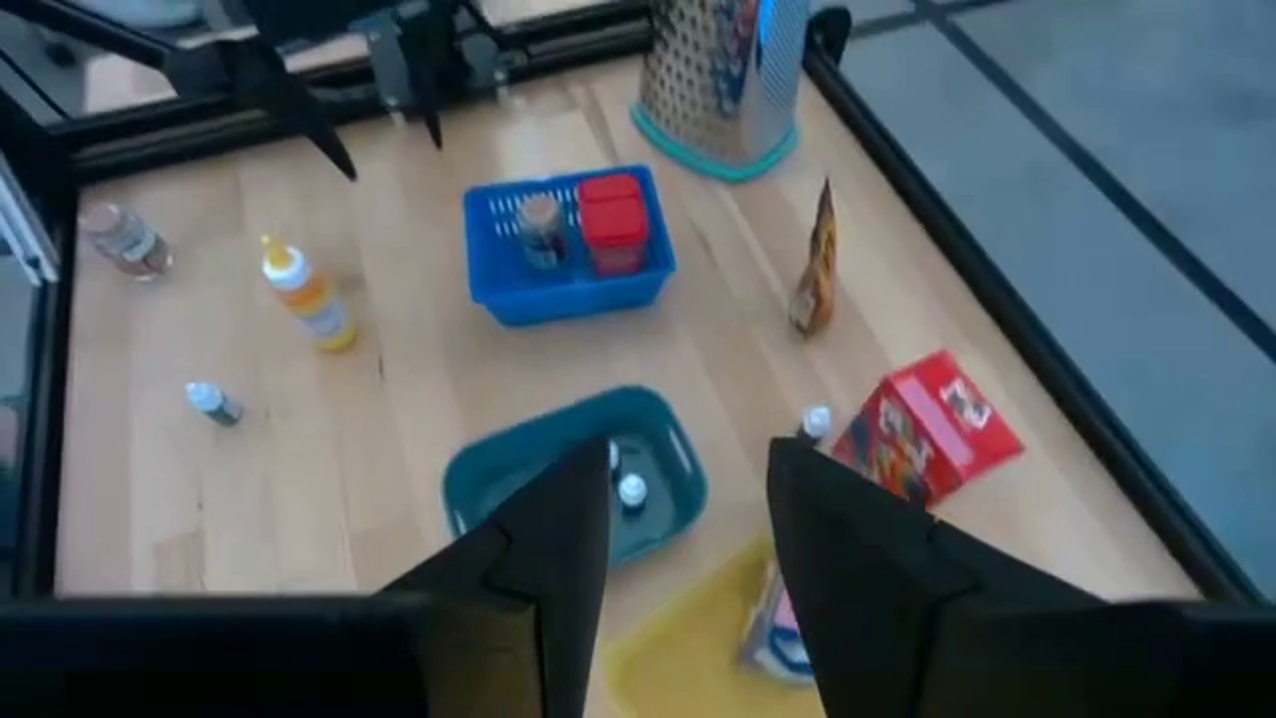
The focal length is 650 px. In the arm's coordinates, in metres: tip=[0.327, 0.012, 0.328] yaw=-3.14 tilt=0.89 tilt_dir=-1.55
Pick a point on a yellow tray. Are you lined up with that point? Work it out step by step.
Yellow tray: pixel (674, 675)
Spot straight below the gripper: (663, 662)
Offset right in the image ≈ 0.007 m
Offset up in the image ≈ -0.007 m
Image right, in the arm's axes = (cos(yaw), sin(yaw)) = (cos(-3.14), sin(-3.14)) = (-1.000, -0.002)
Image up, in the arm's axes = (-sin(yaw), cos(yaw)) = (0.002, -1.000)
Move = offset right * image right + offset up * image up = 0.007 * (-1.000, -0.002) + (-0.007) * (0.002, -1.000) = (-0.007, 0.007) m
New position = tip + move = (0.327, 0.012) + (-0.007, 0.007) = (0.320, 0.019) m
Length of the move = sqrt((-0.007)^2 + 0.007^2) = 0.010 m
Lined up (within 0.02 m)? 0.010 < 0.02, so yes
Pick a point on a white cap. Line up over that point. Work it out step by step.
White cap: pixel (631, 489)
Spot straight below the gripper: (663, 662)
Offset right in the image ≈ -0.020 m
Offset up in the image ≈ 0.099 m
Image right, in the arm's axes = (cos(yaw), sin(yaw)) = (cos(-3.14), sin(-3.14)) = (-1.000, -0.002)
Image up, in the arm's axes = (-sin(yaw), cos(yaw)) = (0.002, -1.000)
Move = offset right * image right + offset up * image up = -0.020 * (-1.000, -0.002) + 0.099 * (0.002, -1.000) = (0.020, -0.099) m
New position = tip + move = (0.327, 0.012) + (0.020, -0.099) = (0.347, -0.087) m
Length of the move = sqrt(0.020^2 + (-0.099)^2) = 0.101 m
Lined up before the move (within 0.02 m)? 0.101 >= 0.02, so no
